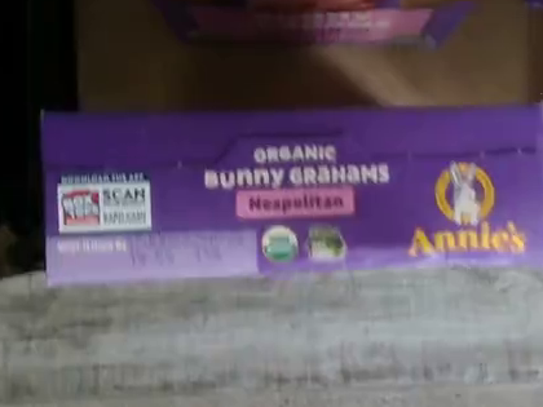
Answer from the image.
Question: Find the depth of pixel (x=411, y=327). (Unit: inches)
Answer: About 19 inches.

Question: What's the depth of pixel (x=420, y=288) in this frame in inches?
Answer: About 19 inches.

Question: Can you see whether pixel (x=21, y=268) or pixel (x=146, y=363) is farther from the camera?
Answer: Pixel (x=146, y=363).

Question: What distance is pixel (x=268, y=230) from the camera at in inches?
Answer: About 8 inches.

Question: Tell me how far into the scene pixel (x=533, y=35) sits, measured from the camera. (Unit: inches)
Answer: About 16 inches.

